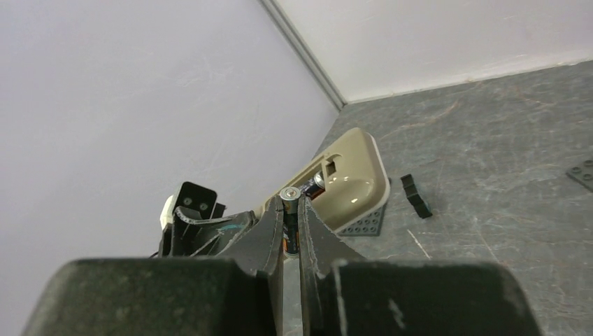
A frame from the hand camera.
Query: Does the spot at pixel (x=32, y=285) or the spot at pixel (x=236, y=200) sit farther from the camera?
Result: the spot at pixel (x=236, y=200)
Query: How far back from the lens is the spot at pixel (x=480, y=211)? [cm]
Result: 44.8 centimetres
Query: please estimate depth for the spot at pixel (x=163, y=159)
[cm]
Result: 63.5 centimetres
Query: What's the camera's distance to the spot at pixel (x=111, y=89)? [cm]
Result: 57.2 centimetres
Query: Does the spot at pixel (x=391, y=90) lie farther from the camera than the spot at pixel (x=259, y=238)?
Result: yes
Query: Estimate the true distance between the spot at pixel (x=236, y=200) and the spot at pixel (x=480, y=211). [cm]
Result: 51.4 centimetres
